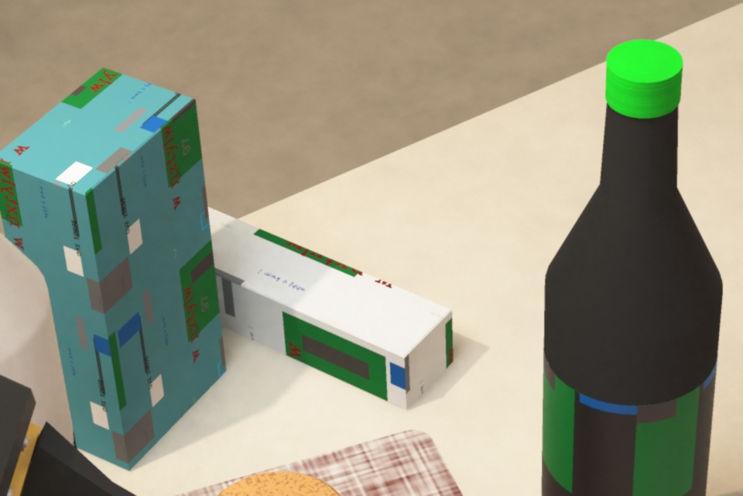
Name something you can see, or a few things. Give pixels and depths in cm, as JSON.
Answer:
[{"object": "box", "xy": [328, 313], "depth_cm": 112.3}]

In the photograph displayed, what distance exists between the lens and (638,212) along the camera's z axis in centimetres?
86.1

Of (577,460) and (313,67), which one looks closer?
(577,460)

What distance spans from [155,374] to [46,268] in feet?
0.301

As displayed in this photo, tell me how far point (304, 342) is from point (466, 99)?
1.791 meters

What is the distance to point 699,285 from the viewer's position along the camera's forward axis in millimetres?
881

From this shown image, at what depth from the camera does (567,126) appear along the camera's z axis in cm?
130.9

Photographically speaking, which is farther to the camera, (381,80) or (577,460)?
(381,80)

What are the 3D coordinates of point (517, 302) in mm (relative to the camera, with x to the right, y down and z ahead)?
(82, 31, 1183)

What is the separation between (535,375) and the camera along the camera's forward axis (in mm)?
1136

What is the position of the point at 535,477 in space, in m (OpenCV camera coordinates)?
(0.084, 0.117, 1.078)

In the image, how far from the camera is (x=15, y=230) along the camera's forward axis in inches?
40.32

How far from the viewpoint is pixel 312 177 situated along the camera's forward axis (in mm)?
2783

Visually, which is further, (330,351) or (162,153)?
(330,351)

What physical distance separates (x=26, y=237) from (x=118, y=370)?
0.083 m

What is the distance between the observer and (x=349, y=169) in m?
2.793

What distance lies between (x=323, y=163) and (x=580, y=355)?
75.79 inches

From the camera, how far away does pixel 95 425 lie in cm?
108.4
